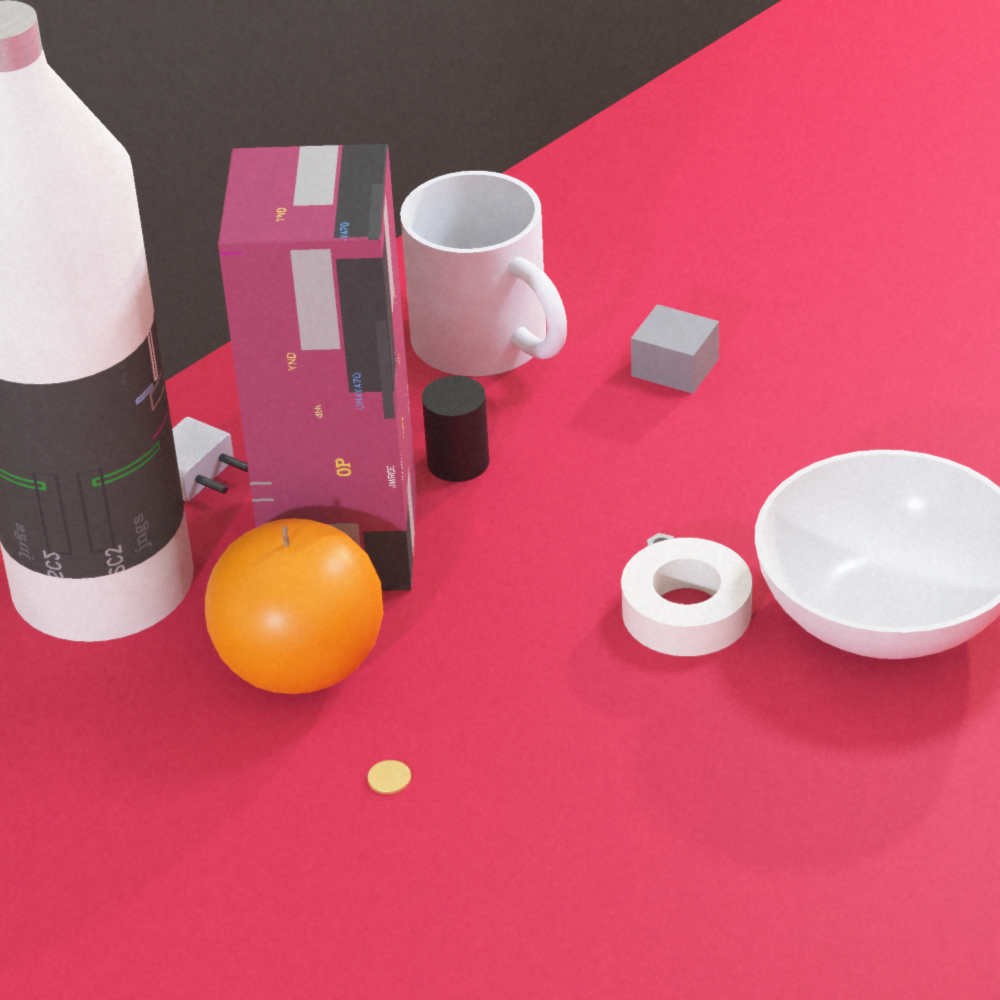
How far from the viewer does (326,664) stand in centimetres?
127.0

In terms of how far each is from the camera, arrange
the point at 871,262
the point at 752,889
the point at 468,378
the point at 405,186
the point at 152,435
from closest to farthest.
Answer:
the point at 752,889
the point at 152,435
the point at 468,378
the point at 871,262
the point at 405,186

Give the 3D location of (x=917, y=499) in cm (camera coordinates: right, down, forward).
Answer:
(19.8, 0.0, 135.4)

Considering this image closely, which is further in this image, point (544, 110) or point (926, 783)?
point (544, 110)

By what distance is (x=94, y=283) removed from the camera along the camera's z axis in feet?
3.98

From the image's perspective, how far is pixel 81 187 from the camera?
46.94 inches

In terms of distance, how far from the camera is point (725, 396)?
1457mm

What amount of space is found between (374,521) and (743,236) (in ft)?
1.11

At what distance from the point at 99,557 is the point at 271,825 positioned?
0.509 ft

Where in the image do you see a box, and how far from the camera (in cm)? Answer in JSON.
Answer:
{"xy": [322, 344], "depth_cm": 125.9}

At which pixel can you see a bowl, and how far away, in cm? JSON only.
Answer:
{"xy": [884, 552], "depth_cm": 135.5}

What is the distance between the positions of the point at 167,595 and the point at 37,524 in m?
0.08

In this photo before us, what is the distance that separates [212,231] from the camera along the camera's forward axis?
6.361 feet

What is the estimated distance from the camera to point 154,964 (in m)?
1.19

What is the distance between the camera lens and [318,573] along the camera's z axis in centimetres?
126.4

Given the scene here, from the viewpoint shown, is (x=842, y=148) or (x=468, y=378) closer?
(x=468, y=378)

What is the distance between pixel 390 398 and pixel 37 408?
0.514 feet

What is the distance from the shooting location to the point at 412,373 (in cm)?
148.2

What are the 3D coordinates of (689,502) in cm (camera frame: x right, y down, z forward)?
(9.3, 0.1, 139.6)
